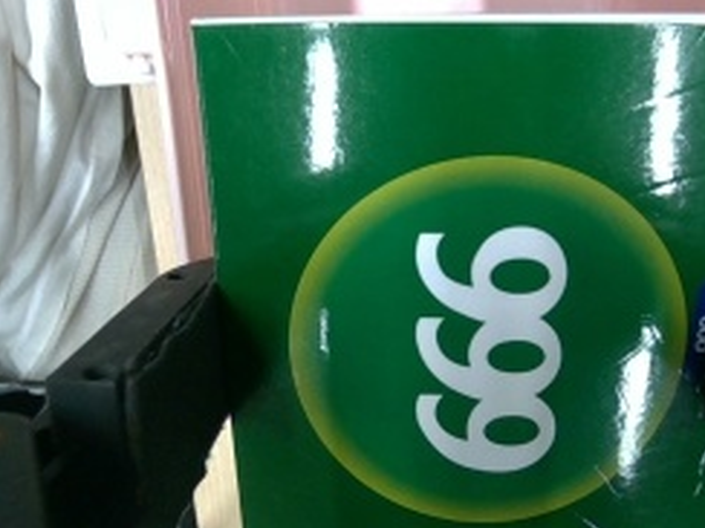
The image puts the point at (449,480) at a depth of 0.089 meters.
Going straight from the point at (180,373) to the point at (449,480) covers 0.040 meters.
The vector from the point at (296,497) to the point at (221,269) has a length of 0.036 meters.
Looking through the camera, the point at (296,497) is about 0.095 meters away.
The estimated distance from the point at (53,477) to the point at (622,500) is 0.072 meters.
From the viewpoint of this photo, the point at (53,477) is 0.066 meters away.
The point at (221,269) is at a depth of 0.088 meters.
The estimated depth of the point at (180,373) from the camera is 0.078 meters.
